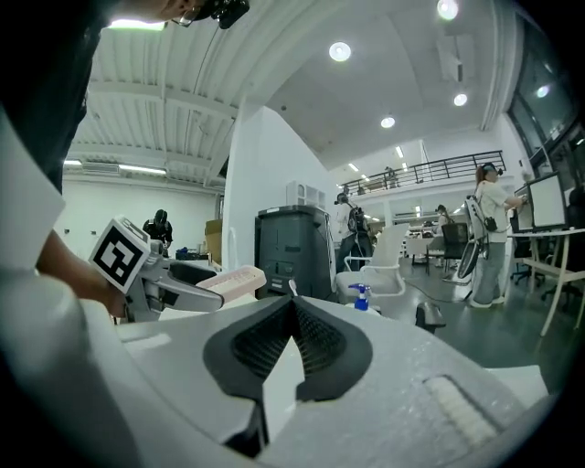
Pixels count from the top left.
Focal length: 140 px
nearer to lens (the spot at 331,205 / the spot at 324,141): the spot at 331,205
estimated depth of the spot at 349,212: 207 centimeters
the spot at 179,245/the spot at 243,185 closer to camera: the spot at 243,185
the spot at 243,185 → the spot at 179,245 length: 360 centimeters
